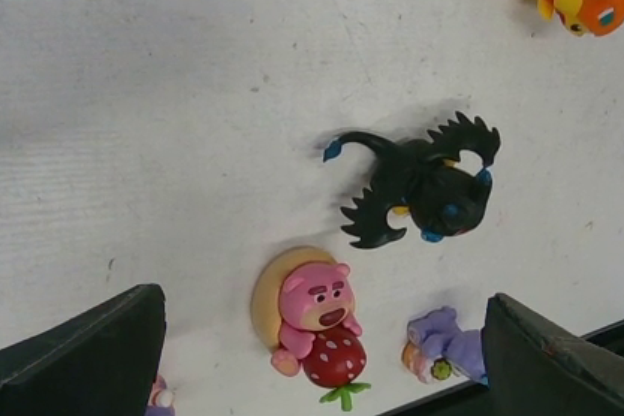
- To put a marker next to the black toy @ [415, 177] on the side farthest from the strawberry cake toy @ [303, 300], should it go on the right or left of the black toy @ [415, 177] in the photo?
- Right.
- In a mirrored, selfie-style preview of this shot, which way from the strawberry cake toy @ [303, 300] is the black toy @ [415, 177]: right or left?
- Left.
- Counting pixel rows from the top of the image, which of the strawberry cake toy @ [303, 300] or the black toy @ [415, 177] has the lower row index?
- The black toy.
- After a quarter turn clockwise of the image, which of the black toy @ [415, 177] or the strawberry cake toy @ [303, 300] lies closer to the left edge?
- The strawberry cake toy.
